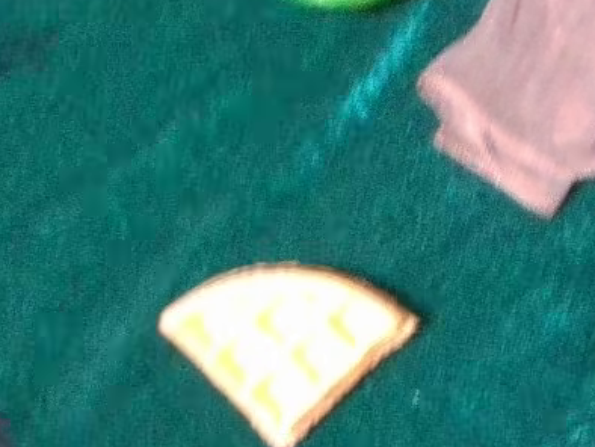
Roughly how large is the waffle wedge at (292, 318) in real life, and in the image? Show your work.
True span: about 7.8 cm
Edges: (219, 389), (341, 272)
Span in the image = sqrt((341 - 219)^2 + (389 - 272)^2) = 169 px
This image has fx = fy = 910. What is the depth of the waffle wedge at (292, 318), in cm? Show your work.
Depth = focal length * true span / span in the image = 910 * 7.8 / 169 = 42.0 cm
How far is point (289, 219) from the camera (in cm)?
44.5
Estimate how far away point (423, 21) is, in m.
0.454
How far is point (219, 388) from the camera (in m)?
0.437
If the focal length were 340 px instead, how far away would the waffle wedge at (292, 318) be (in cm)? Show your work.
Depth = focal length * true span / span in the image = 340 * 7.8 / 169 = 15.7 cm
